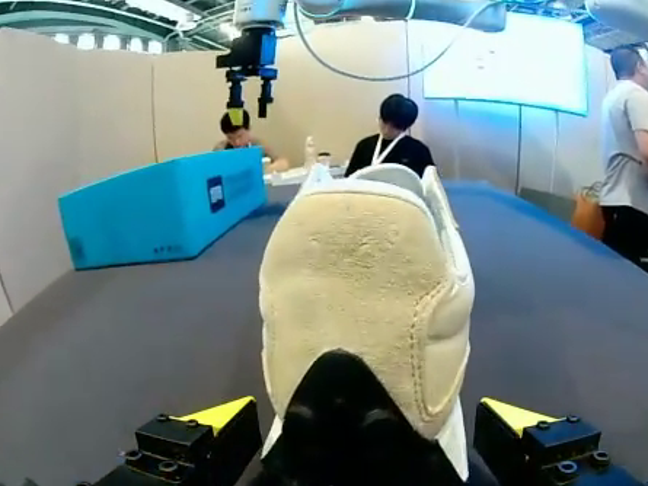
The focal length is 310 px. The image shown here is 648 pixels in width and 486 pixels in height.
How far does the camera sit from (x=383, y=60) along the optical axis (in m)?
1.955

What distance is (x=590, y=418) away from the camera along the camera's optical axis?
102 millimetres

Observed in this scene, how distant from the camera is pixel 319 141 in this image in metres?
2.291

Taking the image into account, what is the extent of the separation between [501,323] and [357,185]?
197mm

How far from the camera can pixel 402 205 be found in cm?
7.2

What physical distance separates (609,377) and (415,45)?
7.682 ft

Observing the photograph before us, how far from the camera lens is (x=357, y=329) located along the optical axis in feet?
0.234

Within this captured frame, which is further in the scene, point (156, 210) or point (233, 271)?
point (156, 210)

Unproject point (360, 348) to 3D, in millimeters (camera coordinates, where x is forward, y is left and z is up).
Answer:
(70, -8, -25)

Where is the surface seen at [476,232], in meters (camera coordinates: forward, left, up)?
(0.423, -0.227, 0.021)

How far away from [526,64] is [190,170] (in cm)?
193.9

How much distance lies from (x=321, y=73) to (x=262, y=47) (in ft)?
6.247

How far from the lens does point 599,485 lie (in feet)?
0.095

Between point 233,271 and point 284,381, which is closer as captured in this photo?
point 284,381

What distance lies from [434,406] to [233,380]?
5.62 inches

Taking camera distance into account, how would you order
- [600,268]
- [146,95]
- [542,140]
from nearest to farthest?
[600,268] → [542,140] → [146,95]

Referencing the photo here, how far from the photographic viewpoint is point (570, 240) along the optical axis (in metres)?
0.374

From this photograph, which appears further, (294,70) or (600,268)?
(294,70)

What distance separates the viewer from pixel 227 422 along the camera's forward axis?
0.079 m

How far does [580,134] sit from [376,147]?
135.2 centimetres

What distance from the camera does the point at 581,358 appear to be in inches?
5.81

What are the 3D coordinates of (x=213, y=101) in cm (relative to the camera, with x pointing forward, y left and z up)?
(231.1, 96.4, 121.8)

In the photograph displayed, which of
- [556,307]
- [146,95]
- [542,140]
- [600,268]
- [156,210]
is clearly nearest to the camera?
[556,307]
